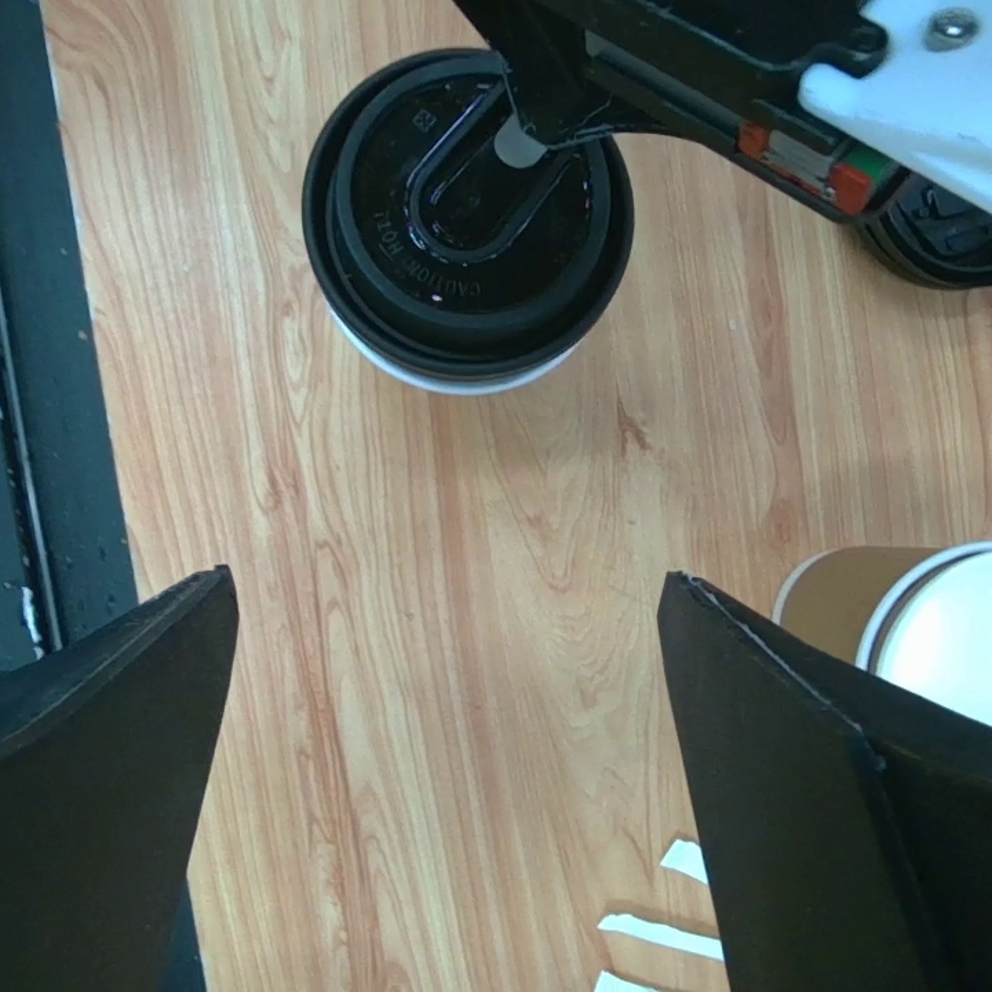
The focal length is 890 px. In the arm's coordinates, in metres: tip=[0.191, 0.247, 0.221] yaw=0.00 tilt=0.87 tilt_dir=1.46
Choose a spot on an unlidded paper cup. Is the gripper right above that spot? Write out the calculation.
Unlidded paper cup: at (988, 624)
Going straight down, the gripper lands at: (384, 527)
Offset right in the picture ≈ 0.176 m
Offset up in the picture ≈ -0.026 m
Picture right, in the arm's axes = (cos(yaw), sin(yaw)) = (cos(0.00), sin(0.00)) = (1.000, 0.000)
Picture up, in the arm's axes = (-sin(yaw), cos(yaw)) = (0.000, 1.000)
Move = offset right * picture right + offset up * picture up = 0.176 * (1.000, 0.000) + (-0.026) * (0.000, 1.000) = (0.176, -0.026) m
New position = tip + move = (0.191, 0.247) + (0.176, -0.026) = (0.367, 0.221) m
Distance to move = sqrt(0.176^2 + (-0.026)^2) = 0.178 m
Lined up (within 0.02 m)? 0.178 >= 0.02, so no
